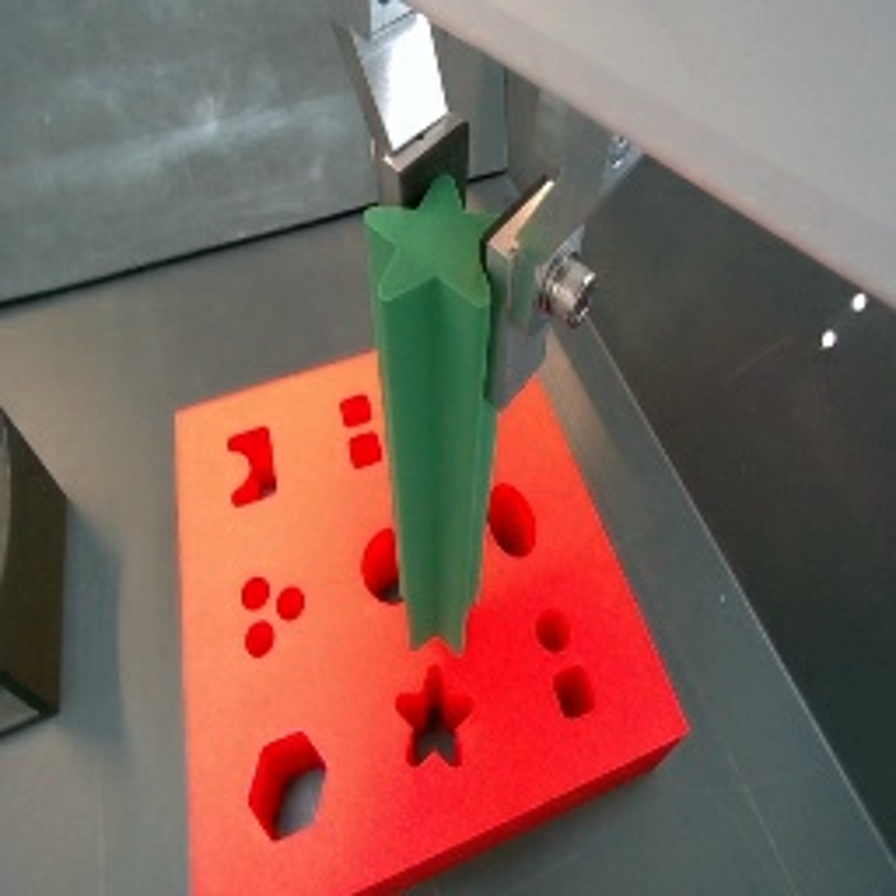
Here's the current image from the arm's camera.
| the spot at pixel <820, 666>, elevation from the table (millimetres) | 20 |
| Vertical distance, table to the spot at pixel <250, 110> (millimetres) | 63 |
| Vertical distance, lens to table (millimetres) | 313 |
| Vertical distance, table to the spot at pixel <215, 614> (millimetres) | 49 |
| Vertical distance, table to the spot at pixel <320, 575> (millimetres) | 49 |
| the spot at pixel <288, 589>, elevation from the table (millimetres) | 48 |
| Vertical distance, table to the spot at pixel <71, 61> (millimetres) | 101 |
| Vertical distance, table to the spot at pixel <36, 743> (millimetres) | 0 |
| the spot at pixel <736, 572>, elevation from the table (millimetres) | 0 |
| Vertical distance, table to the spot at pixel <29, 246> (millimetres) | 25 |
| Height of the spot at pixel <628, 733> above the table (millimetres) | 49 |
